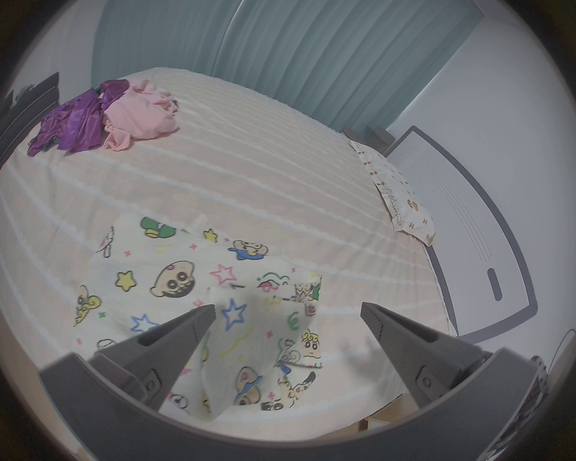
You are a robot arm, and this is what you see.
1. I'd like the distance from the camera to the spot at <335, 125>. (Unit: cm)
Roughly 131.1 cm.
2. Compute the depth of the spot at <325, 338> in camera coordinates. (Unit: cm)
Roughly 21.2 cm from the viewpoint.
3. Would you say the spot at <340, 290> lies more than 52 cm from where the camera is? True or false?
False
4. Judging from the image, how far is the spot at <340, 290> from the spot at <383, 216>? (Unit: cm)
It's about 43.0 cm.
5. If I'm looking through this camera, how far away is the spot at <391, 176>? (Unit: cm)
Maybe 69.4 cm.
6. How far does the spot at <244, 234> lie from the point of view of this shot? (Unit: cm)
I'd say 24.7 cm.
